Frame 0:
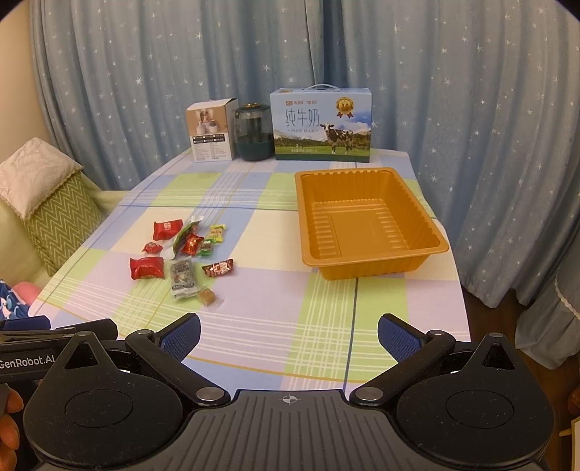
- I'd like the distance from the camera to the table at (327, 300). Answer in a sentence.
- I'd say 0.387 m.
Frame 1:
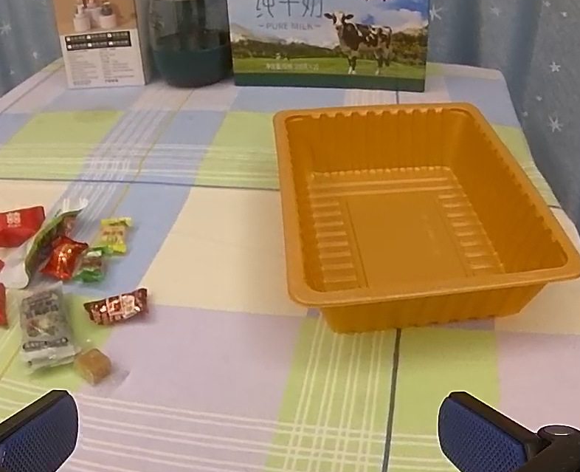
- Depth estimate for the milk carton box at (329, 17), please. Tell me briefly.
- Around 0.717 m.
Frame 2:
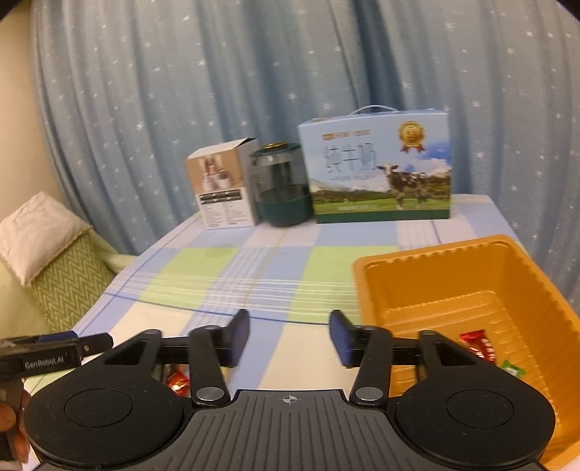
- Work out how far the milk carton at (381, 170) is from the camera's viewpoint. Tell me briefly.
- Around 0.464 m.
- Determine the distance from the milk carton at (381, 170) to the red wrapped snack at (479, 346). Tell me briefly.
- 0.351 m or so.
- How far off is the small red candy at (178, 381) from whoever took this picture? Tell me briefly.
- Maybe 0.262 m.
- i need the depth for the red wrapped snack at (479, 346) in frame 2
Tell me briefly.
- Around 0.212 m.
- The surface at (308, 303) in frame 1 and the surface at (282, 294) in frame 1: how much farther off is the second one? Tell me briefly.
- Estimated 0.100 m.
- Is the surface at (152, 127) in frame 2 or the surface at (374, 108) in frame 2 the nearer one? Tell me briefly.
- The surface at (374, 108) in frame 2, it seems.
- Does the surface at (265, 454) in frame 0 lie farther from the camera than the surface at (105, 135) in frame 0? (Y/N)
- N
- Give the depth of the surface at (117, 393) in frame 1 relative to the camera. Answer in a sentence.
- The depth is 0.375 m.
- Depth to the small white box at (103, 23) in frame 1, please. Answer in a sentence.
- I'd say 0.761 m.
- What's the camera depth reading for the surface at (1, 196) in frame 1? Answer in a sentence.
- I'd say 0.591 m.
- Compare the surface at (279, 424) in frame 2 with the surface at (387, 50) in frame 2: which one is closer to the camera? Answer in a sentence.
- The surface at (279, 424) in frame 2 is the nearer one.
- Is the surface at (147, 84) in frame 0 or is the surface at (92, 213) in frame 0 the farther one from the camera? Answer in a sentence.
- The surface at (92, 213) in frame 0, it's more distant.
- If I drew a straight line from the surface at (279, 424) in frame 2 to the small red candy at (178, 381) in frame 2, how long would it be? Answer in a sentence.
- I'd say 0.270 m.
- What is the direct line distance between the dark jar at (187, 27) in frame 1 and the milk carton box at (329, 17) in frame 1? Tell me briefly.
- Somewhere around 0.205 m.
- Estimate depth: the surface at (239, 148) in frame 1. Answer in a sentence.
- The camera is 0.644 m from the surface at (239, 148) in frame 1.
